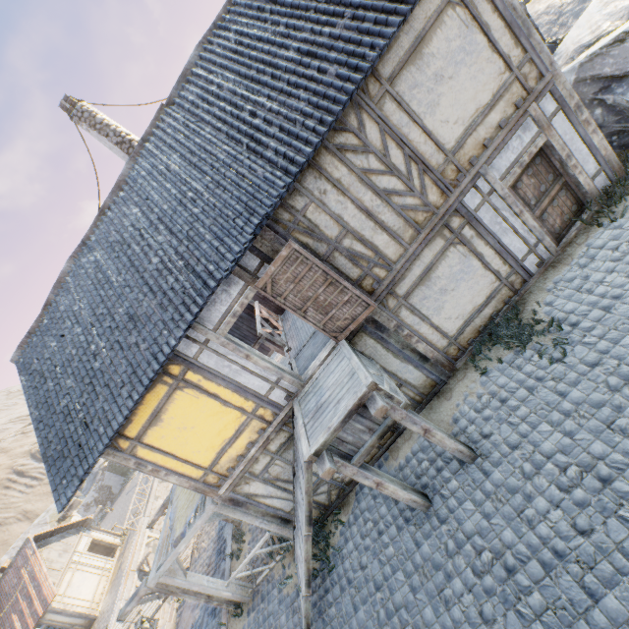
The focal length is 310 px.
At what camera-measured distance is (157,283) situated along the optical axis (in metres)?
6.26

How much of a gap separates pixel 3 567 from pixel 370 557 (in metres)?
28.0

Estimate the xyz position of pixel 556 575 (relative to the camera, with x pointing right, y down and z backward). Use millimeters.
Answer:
(3439, 3704, -4465)

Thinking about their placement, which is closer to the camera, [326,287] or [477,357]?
[326,287]

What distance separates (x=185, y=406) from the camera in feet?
22.2

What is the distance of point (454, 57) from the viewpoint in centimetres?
555

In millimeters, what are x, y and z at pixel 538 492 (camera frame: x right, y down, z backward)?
(3666, 2925, -5156)

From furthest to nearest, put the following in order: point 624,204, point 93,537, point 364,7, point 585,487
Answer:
point 93,537
point 624,204
point 364,7
point 585,487

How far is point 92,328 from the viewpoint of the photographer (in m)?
6.99

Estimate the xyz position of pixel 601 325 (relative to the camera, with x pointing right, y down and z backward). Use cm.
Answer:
(524, 21, -573)

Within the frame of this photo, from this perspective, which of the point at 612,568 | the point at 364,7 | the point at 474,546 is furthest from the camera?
the point at 474,546

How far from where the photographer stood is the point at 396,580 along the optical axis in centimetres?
622

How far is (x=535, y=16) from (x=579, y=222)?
40.2ft

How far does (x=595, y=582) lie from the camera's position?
13.6 ft

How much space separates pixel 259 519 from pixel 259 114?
950 centimetres

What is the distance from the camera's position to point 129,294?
6551 mm

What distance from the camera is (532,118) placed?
6133 mm

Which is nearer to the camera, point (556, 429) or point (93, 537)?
point (556, 429)

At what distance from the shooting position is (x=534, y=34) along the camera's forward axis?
225 inches

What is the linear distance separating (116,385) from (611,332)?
9280mm

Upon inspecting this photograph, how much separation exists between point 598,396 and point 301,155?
248 inches

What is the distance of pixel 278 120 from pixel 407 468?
782cm

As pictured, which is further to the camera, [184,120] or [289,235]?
[184,120]
